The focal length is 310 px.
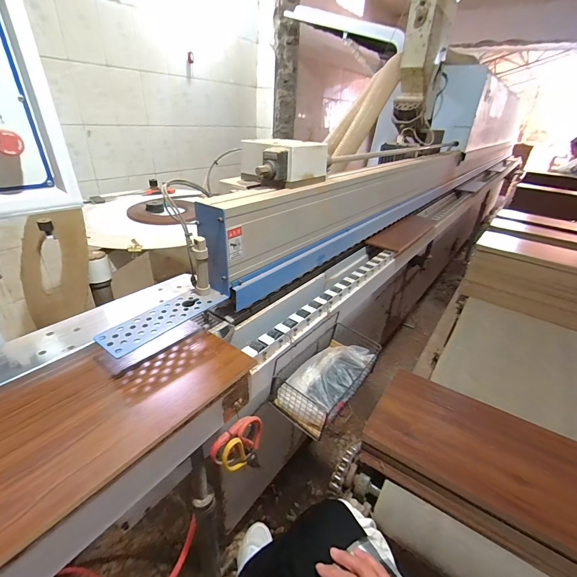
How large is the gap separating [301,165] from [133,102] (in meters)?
2.038

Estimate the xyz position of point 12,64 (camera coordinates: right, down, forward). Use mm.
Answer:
(-405, -329, 457)

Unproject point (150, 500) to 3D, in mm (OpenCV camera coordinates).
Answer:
(-278, 429, 629)

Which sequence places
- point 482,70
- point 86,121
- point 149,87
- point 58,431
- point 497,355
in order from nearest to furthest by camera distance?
point 58,431, point 497,355, point 482,70, point 86,121, point 149,87

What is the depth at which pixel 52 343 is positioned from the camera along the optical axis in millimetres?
539

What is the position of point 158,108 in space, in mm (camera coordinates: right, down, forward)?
(-948, -1318, 2274)

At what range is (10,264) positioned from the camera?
72.42 inches

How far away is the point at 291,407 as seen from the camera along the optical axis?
0.638 metres

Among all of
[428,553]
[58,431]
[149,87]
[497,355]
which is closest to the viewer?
[58,431]

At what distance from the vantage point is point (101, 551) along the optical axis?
1.057 m

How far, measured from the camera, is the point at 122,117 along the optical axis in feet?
6.915

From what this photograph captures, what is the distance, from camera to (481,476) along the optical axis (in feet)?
1.815

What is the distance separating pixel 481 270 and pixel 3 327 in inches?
103.19

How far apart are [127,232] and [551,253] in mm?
1960

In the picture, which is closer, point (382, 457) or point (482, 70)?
point (382, 457)

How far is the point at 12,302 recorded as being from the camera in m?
1.844

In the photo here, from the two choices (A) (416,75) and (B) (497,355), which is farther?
(A) (416,75)

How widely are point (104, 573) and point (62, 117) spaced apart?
7.491ft

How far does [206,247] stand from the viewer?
0.586 meters

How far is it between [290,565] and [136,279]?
231.6 centimetres

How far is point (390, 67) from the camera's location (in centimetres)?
160.0

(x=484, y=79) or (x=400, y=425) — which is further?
(x=484, y=79)

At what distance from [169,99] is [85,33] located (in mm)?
609
